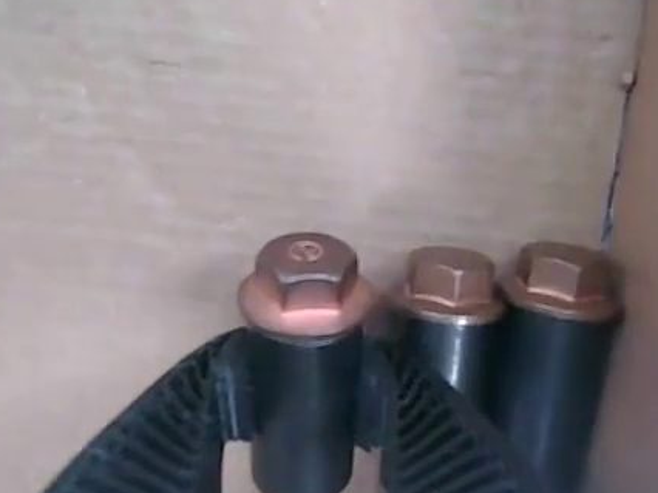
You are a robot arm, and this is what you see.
the surface at column 195, row 277 observed depth: 14.7 cm
the surface at column 200, row 435 observed depth: 10.1 cm
the surface at column 329, row 397 observed depth: 11.3 cm
the surface at column 274, row 387 observed depth: 11.3 cm
the surface at column 433, row 382 observed depth: 11.0 cm
